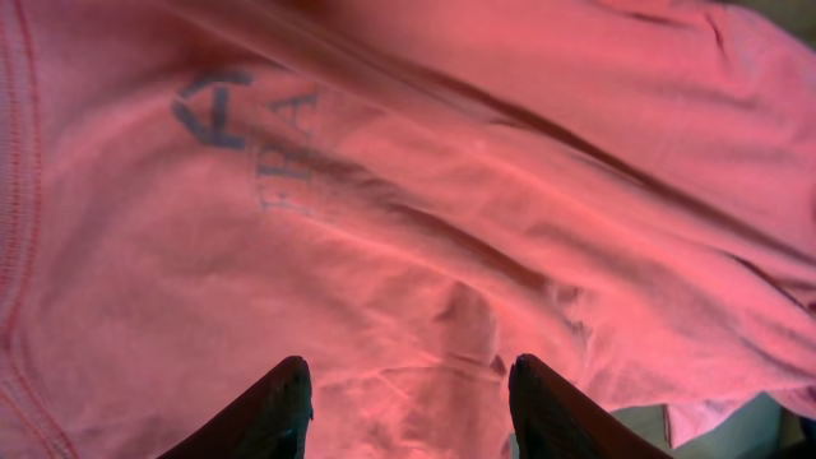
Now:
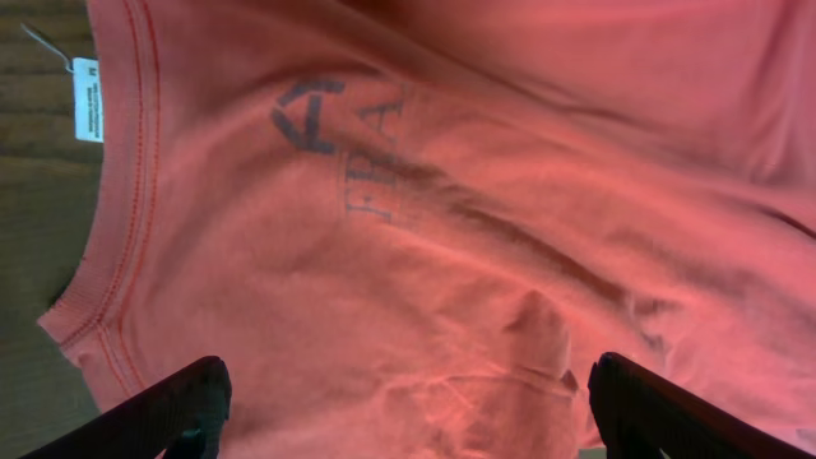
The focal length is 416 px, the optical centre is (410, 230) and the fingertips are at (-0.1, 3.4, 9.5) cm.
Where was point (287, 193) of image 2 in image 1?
[196, 191]
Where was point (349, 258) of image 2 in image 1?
[270, 255]
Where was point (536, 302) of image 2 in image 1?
[463, 292]
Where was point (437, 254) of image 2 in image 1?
[363, 247]
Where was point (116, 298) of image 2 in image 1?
[1, 314]
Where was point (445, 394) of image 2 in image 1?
[380, 387]
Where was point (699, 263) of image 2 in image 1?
[614, 254]
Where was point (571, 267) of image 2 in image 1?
[494, 258]
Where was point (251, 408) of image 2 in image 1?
[172, 420]
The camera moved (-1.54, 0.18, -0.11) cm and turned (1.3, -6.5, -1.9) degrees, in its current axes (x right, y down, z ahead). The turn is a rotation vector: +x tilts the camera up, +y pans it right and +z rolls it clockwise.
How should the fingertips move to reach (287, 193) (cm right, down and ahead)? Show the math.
Match in image 1: (196, 191)
Lens distortion: small
Corrected for the turn = (196, 191) rotated by (-1.3, 6.5, 1.9) degrees = (254, 196)
Parallax in x = 254 - 287 = -33 px
Pixels from centre = 254 - 410 = -156 px
Depth = (focal length * move right - pixels from centre * move ahead) / parallax = (416 * (-1.54) - (-156) * (-0.11)) / (-33) = (-640.64 - 17.16) / (-33) = -657.8 / (-33) = 19.9 cm
Right of the camera = (x - centre x) * depth / focal length = (287 - 410) * 19.9 / 416 = -5.9 cm
Down from the camera = (y - centre y) * depth / focal length = (193 - 230) * 19.9 / 416 = -1.8 cm
Offset = (right, down, depth) - fingertips = (-5.9, -1.8, 19.9) - (-0.1, 3.4, 9.5) = (-5.8, -5.2, 10.4) cm
Between the fingers? no
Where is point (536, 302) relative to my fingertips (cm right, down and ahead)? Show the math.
Match in image 1: (463, 292)
Lens distortion: small
Corrected for the turn = (463, 292) rotated by (-1.3, 6.5, 1.9) degrees = (510, 306)
Parallax in x = 510 - 536 = -26 px
Pixels from centre = 510 - 410 = 100 px
Depth = (focal length * move right - pixels from centre * move ahead) / parallax = (416 * (-1.54) - 100 * (-0.11)) / (-26) = (-640.64 - (-11)) / (-26) = -629.64 / (-26) = 24.2 cm
Right of the camera = (x - centre x) * depth / focal length = (536 - 410) * 24.2 / 416 = 7.3 cm
Down from the camera = (y - centre y) * depth / focal length = (302 - 230) * 24.2 / 416 = 4.2 cm
Offset = (right, down, depth) - fingertips = (7.3, 4.2, 24.2) - (-0.1, 3.4, 9.5) = (7.4, 0.8, 14.7) cm
Between the fingers? no
